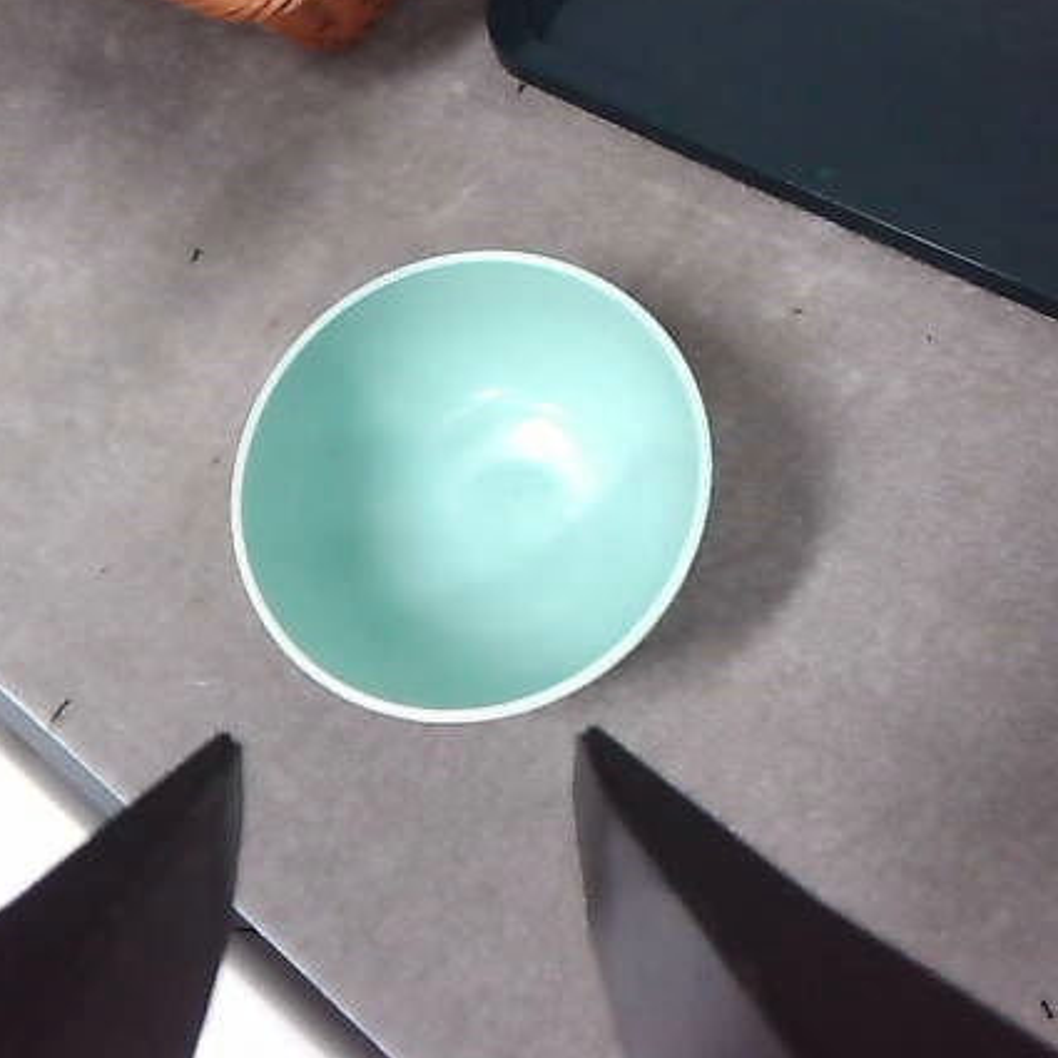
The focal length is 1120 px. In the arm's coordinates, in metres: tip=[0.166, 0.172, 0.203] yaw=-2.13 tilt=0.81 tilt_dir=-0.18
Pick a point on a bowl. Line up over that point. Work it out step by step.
Bowl: at (471, 486)
Spot straight below the gripper: (667, 867)
Offset right in the image ≈ -0.047 m
Offset up in the image ≈ 0.106 m
Image right, in the arm's axes = (cos(yaw), sin(yaw)) = (cos(-2.13), sin(-2.13)) = (-0.531, -0.848)
Image up, in the arm's axes = (-sin(yaw), cos(yaw)) = (0.848, -0.531)
Move = offset right × image right + offset up × image up = -0.047 × (-0.531, -0.848) + 0.106 × (0.848, -0.531) = (0.115, -0.016) m
New position = tip + move = (0.166, 0.172) + (0.115, -0.016) = (0.281, 0.156) m
Distance to move = √(0.115² + (-0.016)²) = 0.116 m
Lined up to begin with (within 0.02 m)? 0.116 ≥ 0.02, so no
